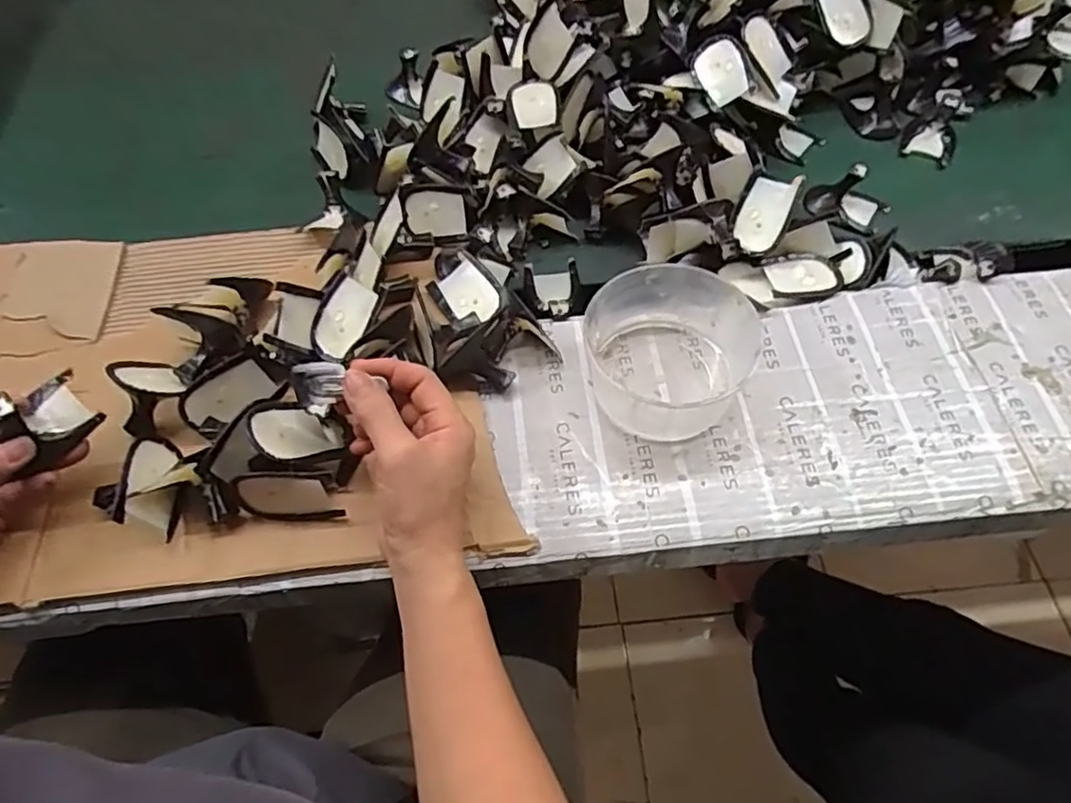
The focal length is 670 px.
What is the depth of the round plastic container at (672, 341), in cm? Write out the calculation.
Endpoints: (583, 339), (763, 339)
Physical size ~ 12.8 cm
Size in the image = 763 - 583 = 180 px
Depth = focal length * physical size / size in the image = 670 * 12.8 / 180 = 47.6 cm
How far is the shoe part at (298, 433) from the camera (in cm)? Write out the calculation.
Endpoints: (248, 433), (349, 433)
Physical size ~ 6.6 cm
Size in the image = 349 - 248 = 101 px
Depth = focal length * physical size / size in the image = 670 * 6.6 / 101 = 43.8 cm
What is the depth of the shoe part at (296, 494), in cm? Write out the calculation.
Endpoints: (240, 509), (345, 509)
Physical size ~ 6.8 cm
Size in the image = 345 - 240 = 105 px
Depth = focal length * physical size / size in the image = 670 * 6.8 / 105 = 43.4 cm
